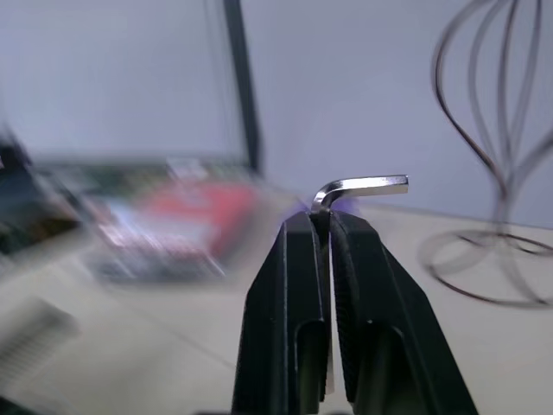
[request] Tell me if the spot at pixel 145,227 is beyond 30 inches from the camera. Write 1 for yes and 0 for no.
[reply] 0
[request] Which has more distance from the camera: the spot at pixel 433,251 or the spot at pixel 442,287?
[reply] The spot at pixel 433,251.
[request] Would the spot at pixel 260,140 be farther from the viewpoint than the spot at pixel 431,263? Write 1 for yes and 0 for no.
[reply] 1
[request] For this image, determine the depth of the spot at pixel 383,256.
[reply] 2.8 inches.
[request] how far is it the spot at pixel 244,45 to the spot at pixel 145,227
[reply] 16.9 inches.
